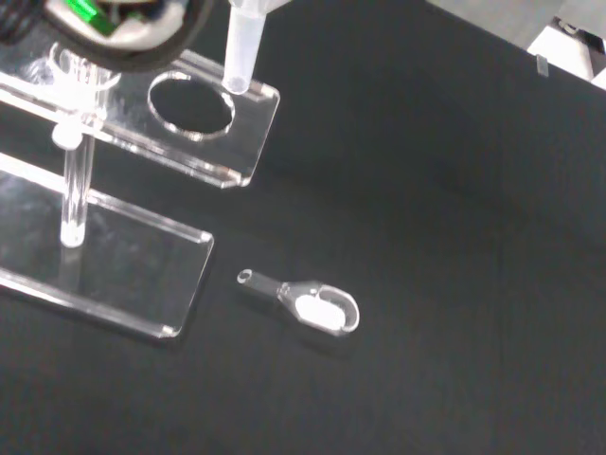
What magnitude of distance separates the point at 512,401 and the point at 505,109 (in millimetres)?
391

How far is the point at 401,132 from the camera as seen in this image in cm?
64.9

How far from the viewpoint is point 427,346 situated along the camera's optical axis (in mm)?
508

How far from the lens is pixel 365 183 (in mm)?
585

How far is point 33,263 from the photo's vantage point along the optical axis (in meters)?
0.419

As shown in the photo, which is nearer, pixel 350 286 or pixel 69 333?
pixel 69 333

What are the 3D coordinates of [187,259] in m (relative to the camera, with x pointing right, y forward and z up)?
(-0.095, 0.466, -0.025)

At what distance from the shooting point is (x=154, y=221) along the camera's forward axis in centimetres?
47.3

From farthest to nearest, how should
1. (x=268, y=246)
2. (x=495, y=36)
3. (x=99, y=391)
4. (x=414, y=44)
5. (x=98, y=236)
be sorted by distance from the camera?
(x=495, y=36) → (x=414, y=44) → (x=268, y=246) → (x=98, y=236) → (x=99, y=391)

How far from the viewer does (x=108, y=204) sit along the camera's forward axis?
0.465 metres

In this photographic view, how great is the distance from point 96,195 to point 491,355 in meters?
0.371

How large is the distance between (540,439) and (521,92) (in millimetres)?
466

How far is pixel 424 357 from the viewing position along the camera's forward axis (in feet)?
1.644

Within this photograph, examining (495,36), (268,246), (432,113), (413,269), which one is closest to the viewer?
(268,246)

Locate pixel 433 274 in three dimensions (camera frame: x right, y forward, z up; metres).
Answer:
(0.122, 0.555, -0.044)

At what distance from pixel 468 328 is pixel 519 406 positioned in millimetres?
78

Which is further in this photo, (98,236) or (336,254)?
(336,254)

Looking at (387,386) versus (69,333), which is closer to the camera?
(69,333)

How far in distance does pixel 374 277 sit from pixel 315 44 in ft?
0.992

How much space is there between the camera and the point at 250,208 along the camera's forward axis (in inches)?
20.31

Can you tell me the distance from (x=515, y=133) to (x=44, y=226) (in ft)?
1.818

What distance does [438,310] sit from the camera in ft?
1.754

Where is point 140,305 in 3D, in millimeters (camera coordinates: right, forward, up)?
(-123, 432, -58)
